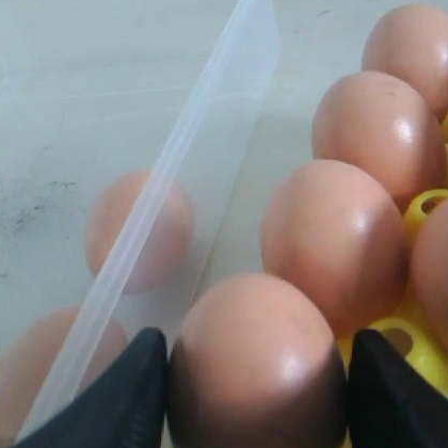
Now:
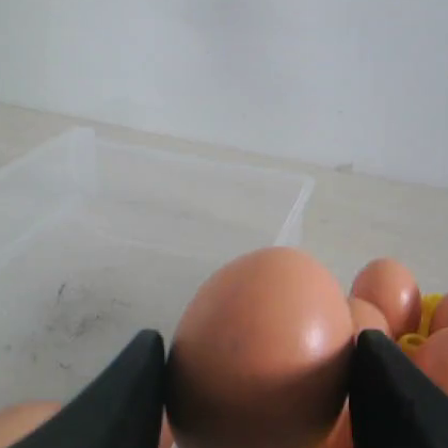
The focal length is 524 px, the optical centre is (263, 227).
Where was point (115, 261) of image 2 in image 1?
[57, 132]
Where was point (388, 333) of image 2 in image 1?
[419, 109]
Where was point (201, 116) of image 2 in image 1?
out of view
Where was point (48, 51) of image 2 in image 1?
out of view
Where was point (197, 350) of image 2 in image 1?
moved
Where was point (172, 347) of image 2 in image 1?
on the gripper
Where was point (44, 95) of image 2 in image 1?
out of view
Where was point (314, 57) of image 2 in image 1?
out of view
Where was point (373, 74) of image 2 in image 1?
out of view
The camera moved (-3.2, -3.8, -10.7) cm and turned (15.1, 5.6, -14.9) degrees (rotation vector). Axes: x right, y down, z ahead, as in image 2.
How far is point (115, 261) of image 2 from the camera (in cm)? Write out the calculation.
Same point in image 1: (57, 132)
Lens distortion: small
With the camera's turn undone = (57, 132) rotated by (-15.1, -5.6, 14.9) degrees = (17, 211)
Disparity in x = 17 - 115 = -98 px
Pixels from centre = 17 - 263 = -246 px
Depth = (focal length * move right - pixels from centre * move ahead) / disparity = (524 * (-3.2) - (-246) * (-10.7)) / (-98) = (-1676.8 - 2632.2) / (-98) = -4309 / (-98) = 44.0 cm
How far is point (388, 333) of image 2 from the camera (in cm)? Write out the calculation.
Same point in image 1: (419, 109)
Lens distortion: small
With the camera's turn undone = (419, 109) rotated by (-15.1, -5.6, 14.9) degrees = (370, 284)
Disparity in y = 284 - 333 = -49 px
Pixels from centre = 284 - 227 = 57 px
Depth = (focal length * move down - pixels from centre * move ahead) / disparity = (524 * (-3.8) - 57 * (-10.7)) / (-49) = (-1991.2 - (-609.9)) / (-49) = -1381.3 / (-49) = 28.2 cm
